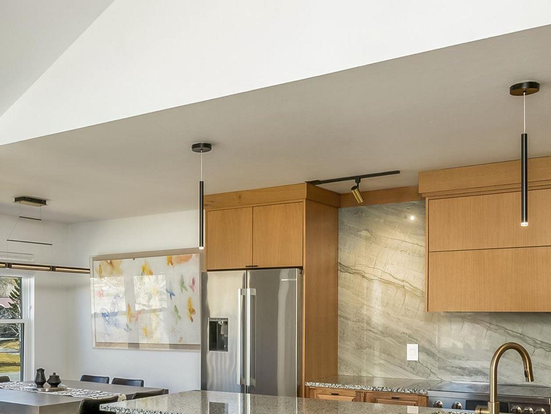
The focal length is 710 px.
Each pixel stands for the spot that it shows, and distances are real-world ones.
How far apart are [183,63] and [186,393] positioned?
2.05m

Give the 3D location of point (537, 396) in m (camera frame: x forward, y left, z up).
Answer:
(4.62, -1.62, -1.21)

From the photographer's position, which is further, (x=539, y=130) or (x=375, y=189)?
(x=375, y=189)

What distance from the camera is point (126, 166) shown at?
4870 mm

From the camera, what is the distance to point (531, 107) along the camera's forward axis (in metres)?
3.82

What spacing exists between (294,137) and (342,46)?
3.87 feet

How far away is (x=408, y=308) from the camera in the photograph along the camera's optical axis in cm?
576

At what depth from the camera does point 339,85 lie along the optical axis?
10.8 ft

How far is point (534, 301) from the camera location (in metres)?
4.97

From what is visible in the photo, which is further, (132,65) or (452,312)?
(452,312)

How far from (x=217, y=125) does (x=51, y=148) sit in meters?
1.14

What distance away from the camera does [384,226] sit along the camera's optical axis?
19.6 ft

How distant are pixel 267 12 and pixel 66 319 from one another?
17.1 ft

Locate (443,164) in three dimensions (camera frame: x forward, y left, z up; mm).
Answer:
(5119, -1090, 250)

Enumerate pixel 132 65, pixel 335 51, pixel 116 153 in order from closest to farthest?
pixel 335 51 < pixel 132 65 < pixel 116 153

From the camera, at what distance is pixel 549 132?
4.35 meters

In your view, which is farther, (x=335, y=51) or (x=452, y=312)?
(x=452, y=312)

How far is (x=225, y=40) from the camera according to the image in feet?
11.2

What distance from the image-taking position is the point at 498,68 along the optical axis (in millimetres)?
3207

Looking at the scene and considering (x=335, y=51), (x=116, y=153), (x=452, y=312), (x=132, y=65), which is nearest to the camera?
(x=335, y=51)

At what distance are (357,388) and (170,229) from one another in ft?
9.00

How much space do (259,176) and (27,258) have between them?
3.04 metres

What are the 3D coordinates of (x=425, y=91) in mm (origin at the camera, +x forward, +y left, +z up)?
(3475, -646, 493)
